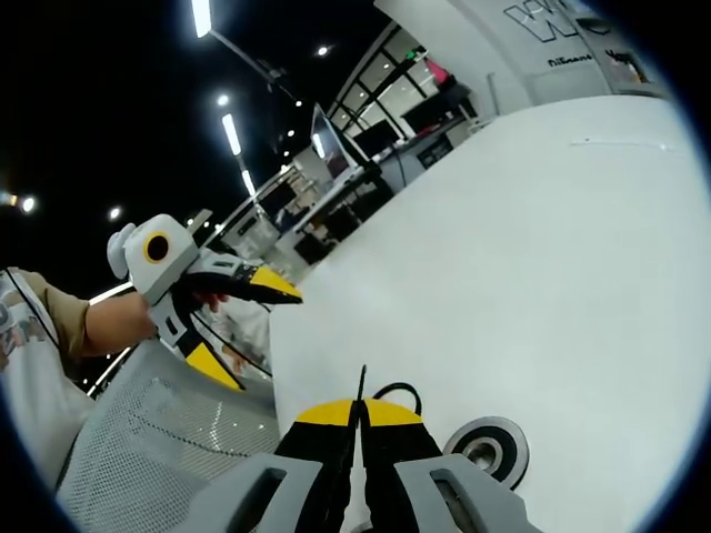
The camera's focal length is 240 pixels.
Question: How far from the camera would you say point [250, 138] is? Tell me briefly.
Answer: The distance between the lens and point [250, 138] is 2.667 m.

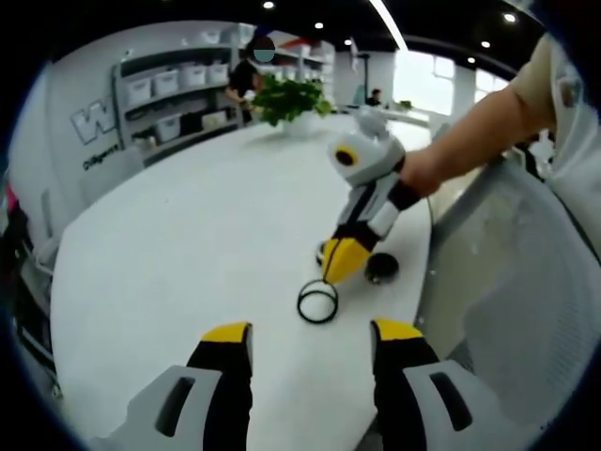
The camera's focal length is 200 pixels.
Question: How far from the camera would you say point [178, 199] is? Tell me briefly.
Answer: The distance between the lens and point [178, 199] is 0.434 m.

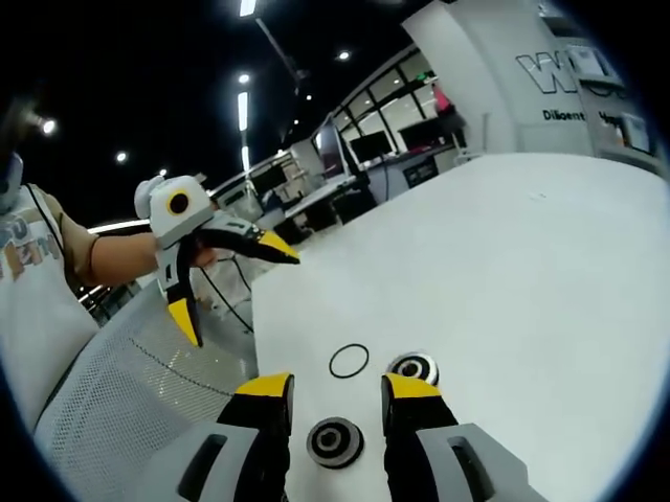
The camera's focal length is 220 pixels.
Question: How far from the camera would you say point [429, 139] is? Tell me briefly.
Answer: The distance between the lens and point [429, 139] is 2.277 m.

